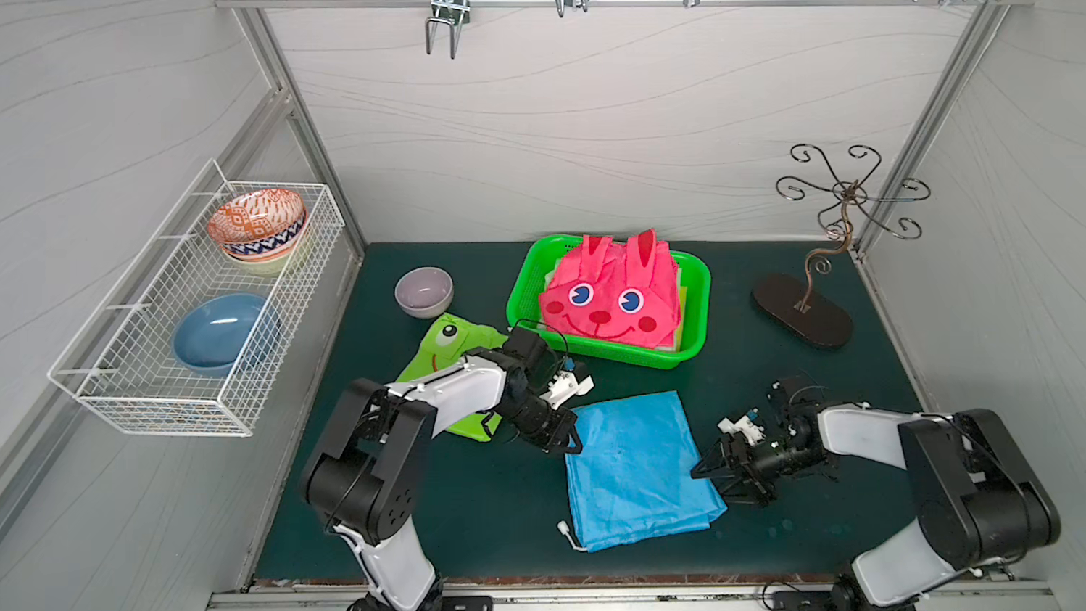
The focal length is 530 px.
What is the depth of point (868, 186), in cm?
89.4
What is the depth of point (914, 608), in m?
0.763
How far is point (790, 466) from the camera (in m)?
0.774
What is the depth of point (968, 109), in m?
0.940
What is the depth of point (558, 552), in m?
0.824
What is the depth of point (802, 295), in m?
1.076
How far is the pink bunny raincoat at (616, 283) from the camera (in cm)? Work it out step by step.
Physical span ≈ 25.9 cm
Edges: (552, 272), (679, 294)
Span in the image = sqrt((679 - 552)^2 + (294 - 272)^2) = 129 px
Distance = focal length * physical span / span in the image = 530 * 25.9 / 129 = 106.4 cm
